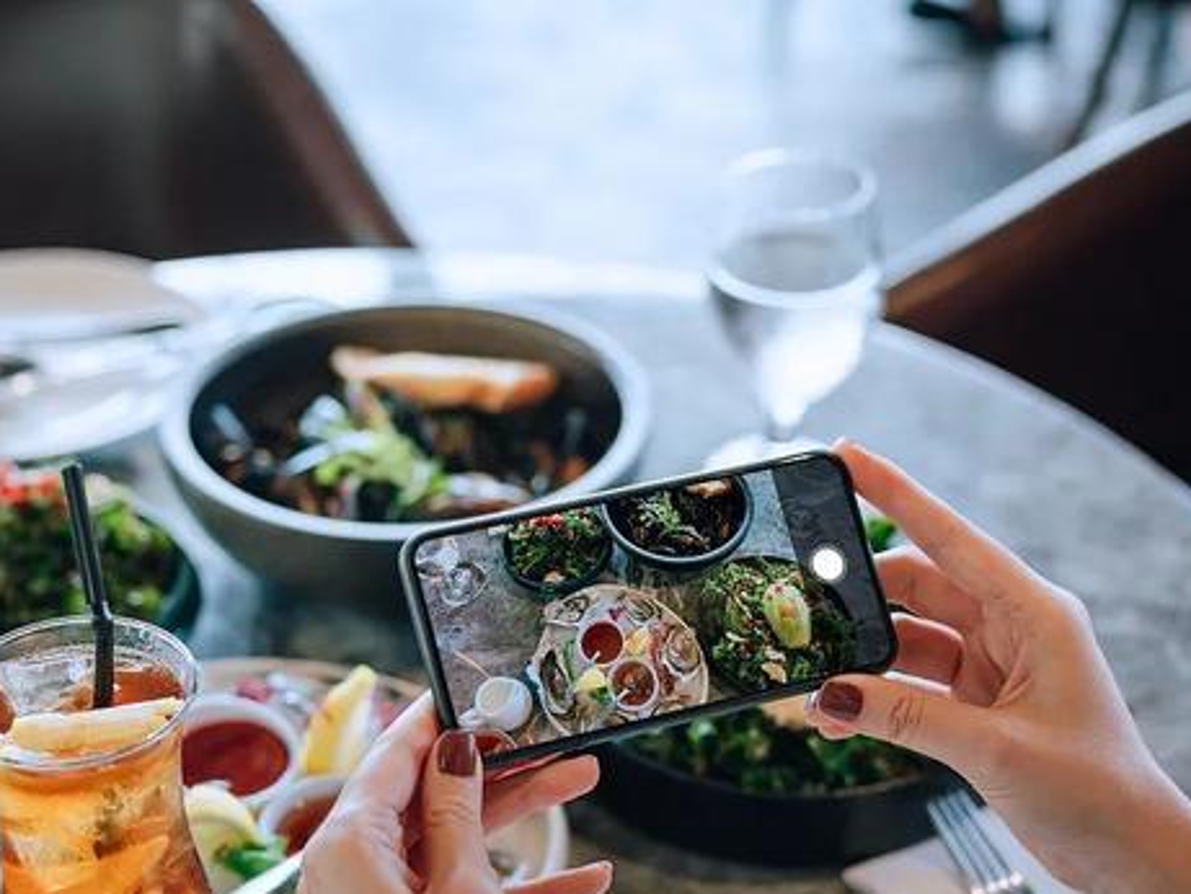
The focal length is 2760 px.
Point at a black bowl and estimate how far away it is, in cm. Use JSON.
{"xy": [306, 375], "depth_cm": 130.6}
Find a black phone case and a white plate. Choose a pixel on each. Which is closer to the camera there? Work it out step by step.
Black phone case: pixel (600, 499), depth: about 99.7 cm
White plate: pixel (3, 321), depth: about 143.6 cm
Comparison: 99.7 < 143.6
Answer: black phone case
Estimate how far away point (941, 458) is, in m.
1.339
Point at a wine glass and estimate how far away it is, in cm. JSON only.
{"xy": [794, 285], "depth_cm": 130.3}
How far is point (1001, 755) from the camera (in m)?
0.990
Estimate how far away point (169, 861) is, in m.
0.968
